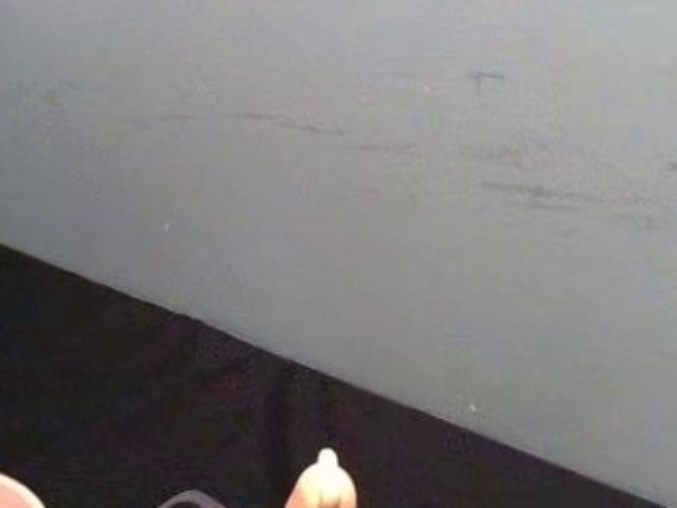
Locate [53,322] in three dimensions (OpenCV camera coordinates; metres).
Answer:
(-0.239, 0.057, 0.619)

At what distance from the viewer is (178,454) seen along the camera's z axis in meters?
0.461

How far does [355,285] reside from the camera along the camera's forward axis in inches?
20.99

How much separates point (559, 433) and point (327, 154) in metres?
0.227

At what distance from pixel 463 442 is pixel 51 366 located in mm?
302

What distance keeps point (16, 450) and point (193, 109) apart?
0.277 m

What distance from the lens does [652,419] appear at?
43.5 cm

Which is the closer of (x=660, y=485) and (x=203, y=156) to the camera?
(x=660, y=485)

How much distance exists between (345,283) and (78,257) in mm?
317

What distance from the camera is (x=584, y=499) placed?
1.420 feet

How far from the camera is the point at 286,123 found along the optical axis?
52.9 centimetres

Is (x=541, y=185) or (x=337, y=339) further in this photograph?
(x=337, y=339)

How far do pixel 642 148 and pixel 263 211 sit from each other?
262 mm

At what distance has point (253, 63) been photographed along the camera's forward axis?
1.738 ft

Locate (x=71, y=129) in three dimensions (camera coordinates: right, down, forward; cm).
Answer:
(-24.0, -11.2, 67.3)

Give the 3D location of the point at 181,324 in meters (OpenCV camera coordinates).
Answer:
(-0.129, 0.058, 0.618)

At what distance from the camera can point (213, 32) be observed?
543 millimetres

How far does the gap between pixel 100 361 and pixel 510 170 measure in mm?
324

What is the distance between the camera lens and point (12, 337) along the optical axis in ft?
1.942

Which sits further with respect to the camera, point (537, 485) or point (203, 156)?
point (203, 156)

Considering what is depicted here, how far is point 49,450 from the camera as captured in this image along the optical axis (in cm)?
46.1
